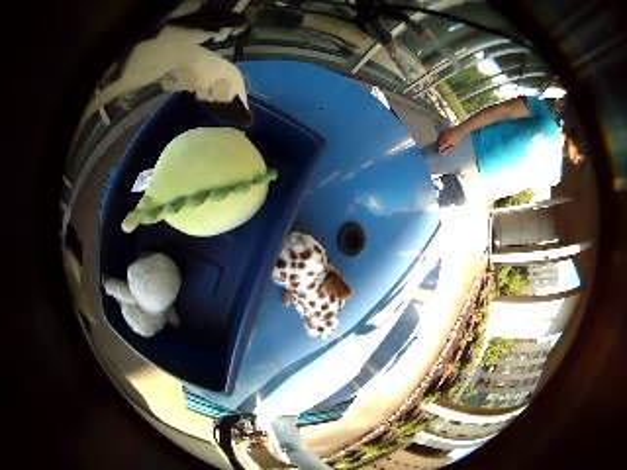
What is the distance between the camera and the spot at x=404, y=122? I need it in inches. Tell me briefly.
The depth is 68.6 in.
Straight-line distance, the spot at x=412, y=120 to the spot at x=404, y=122? I need it in inches. Tell me briefly.
Looks like 14.7 in.
How far from the camera would you say the spot at x=373, y=190 is? I need it in inches. Tell me briefly.
The camera is 14.2 in from the spot at x=373, y=190.
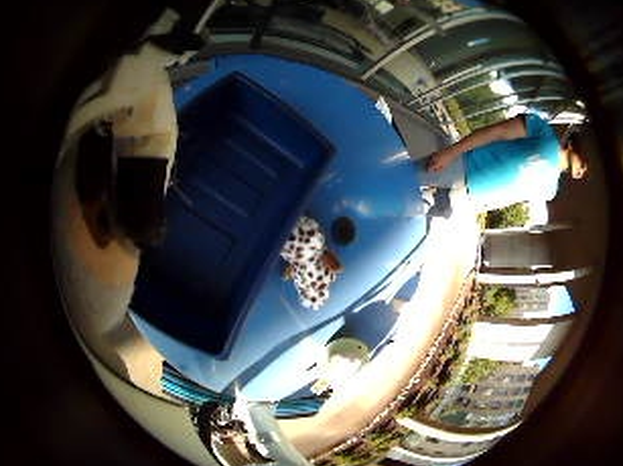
What is the distance between the camera and the spot at x=252, y=187? I need it in inches. Tell me briefly.
The depth is 10.6 in.
Straight-line distance, the spot at x=203, y=262 to the spot at x=343, y=292? I need it in inches. Tell me briefly.
Looks like 12.8 in.
How far from the camera would you say the spot at x=343, y=292 is? I need it in inches. Tell me briefly.
The camera is 15.1 in from the spot at x=343, y=292.
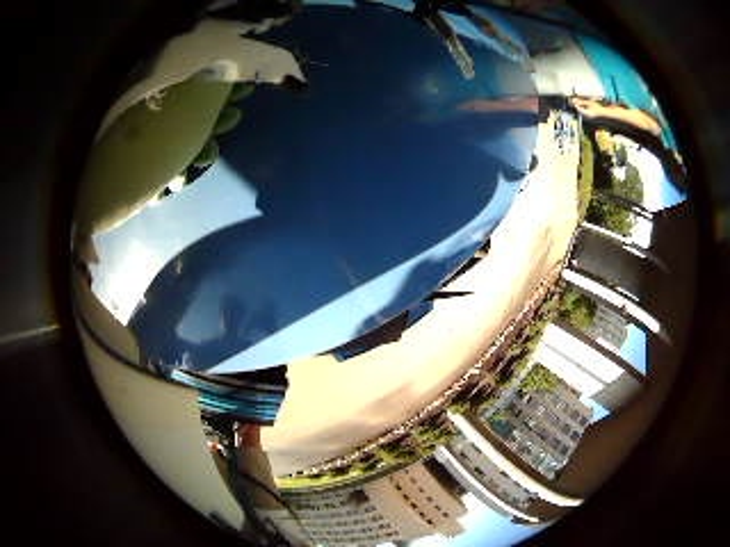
What is the distance between the camera and the spot at x=270, y=115? I need it in inches. Tell me briefly.
The depth is 2.8 in.
Straight-line distance, the spot at x=461, y=331 to the spot at x=500, y=240? I need it in inches. Tell me briefly.
Looks like 53.8 in.
How far from the camera would you say the spot at x=503, y=301 is? I need it in inches. Tell me briefly.
The camera is 104.8 in from the spot at x=503, y=301.
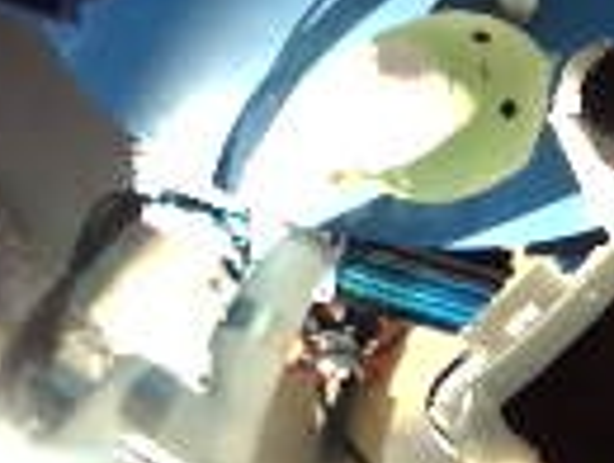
What is the distance between the camera and the spot at x=96, y=148? I need it in inches. Tell me briefly.
The depth is 72.4 in.
Straight-line distance, the spot at x=451, y=219 to the spot at x=488, y=21? I need it in inches. Tell me briefly.
Looks like 8.6 in.
How far from the camera would you say the spot at x=488, y=21 is? I need it in inches. Tell me briefly.
The camera is 6.6 in from the spot at x=488, y=21.
